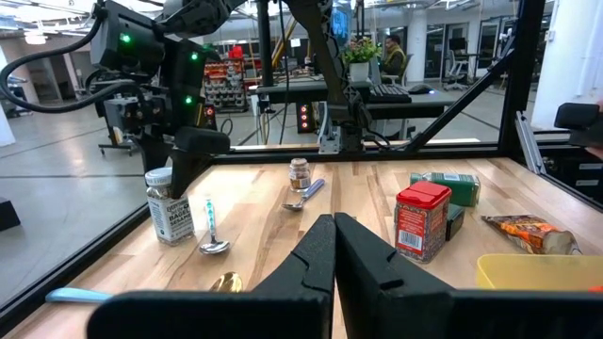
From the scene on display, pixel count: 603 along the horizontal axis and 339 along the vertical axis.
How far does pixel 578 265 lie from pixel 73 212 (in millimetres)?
3205

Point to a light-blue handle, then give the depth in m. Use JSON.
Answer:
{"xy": [212, 228], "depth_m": 0.475}

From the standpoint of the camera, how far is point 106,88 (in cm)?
36.9

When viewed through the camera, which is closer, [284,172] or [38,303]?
[38,303]

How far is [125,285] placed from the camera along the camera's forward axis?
36.7cm

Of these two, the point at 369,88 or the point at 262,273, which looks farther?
the point at 369,88

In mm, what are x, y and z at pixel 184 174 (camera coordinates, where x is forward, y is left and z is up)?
(411, 162, -3)

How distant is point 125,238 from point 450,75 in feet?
16.325

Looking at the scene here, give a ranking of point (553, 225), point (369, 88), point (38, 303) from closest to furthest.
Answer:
point (38, 303) < point (553, 225) < point (369, 88)

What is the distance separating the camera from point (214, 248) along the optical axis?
0.414 meters

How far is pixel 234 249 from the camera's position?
0.428 meters

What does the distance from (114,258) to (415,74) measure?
15.161 feet

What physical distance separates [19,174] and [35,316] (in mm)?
4472

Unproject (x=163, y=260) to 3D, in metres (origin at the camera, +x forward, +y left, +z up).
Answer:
(0.414, 0.192, -0.120)

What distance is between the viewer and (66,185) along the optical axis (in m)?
3.190

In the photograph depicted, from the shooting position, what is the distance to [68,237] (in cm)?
217.8

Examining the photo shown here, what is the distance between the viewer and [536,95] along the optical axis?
12.123 feet

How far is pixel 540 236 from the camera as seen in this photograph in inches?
13.80
